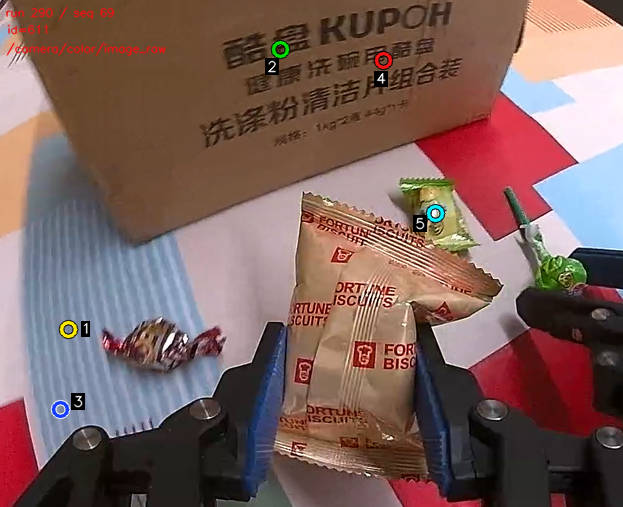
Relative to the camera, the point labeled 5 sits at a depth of 18.6 centimeters.
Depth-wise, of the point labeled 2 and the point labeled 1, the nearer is the point labeled 2.
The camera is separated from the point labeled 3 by 15.5 centimeters.
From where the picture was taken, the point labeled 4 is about 16.4 centimeters away.
